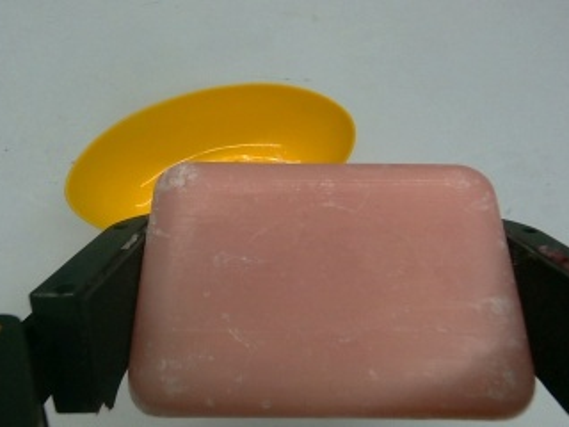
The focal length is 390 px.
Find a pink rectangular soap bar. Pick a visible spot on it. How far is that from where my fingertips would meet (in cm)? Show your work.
Where the fingertips would meet: at (312, 239), depth ≈ 11.4 cm
Pink rectangular soap bar: at (329, 306), depth ≈ 7.2 cm
Forward = object depth - fingertip depth = 7.2 - 11.4 = -4.2 cm
Right of the fingertips ≈ 0.0 cm
Down from the fingertips ≈ 1.0 cm
Total distance = √(forward² + right² + down²) = √((-4.2)² + 0.0² + 1.0²) = 4.3 cm
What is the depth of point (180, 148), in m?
0.193
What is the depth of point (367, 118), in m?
0.254
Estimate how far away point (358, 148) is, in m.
0.242
